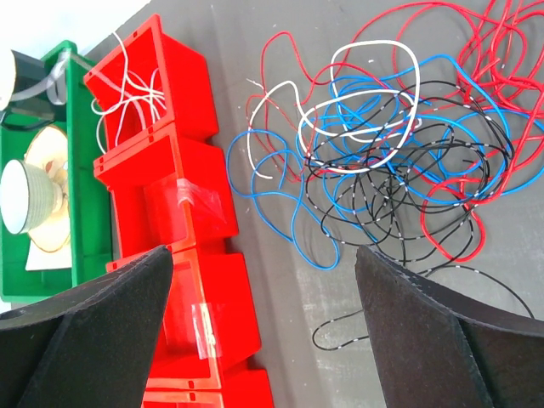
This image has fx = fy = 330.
[request] Assuming grippers parked at each side edge of the image and the closer one picks things up, will the right gripper pick up the red divided bin at [167, 182]?
A: no
B: yes
[reply] A
[request] Suppose the image is mirrored so that its left and right trade places. Is the red divided bin at [167, 182] then on the left or right side?
A: left
B: right
[reply] B
